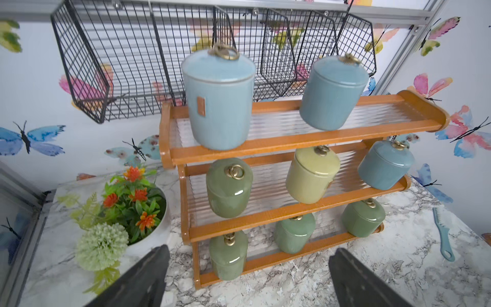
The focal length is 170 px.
Would the fingertips end up short of the pale blue canister at pixel 219,73 if the gripper moved forward exactly 200 millimetres? (Y/N)
=> N
In the photo, is the blue jar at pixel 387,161 right or left of the pale blue canister at pixel 219,73?
=> right
How do I get the blue jar at pixel 387,161 to the location of the sage green canister at pixel 364,213? Answer in camera directions: left/right, up/down, forward/back. Measure in millimeters.
=> left 1 millimetre, then down 116 millimetres, then forward 67 millimetres
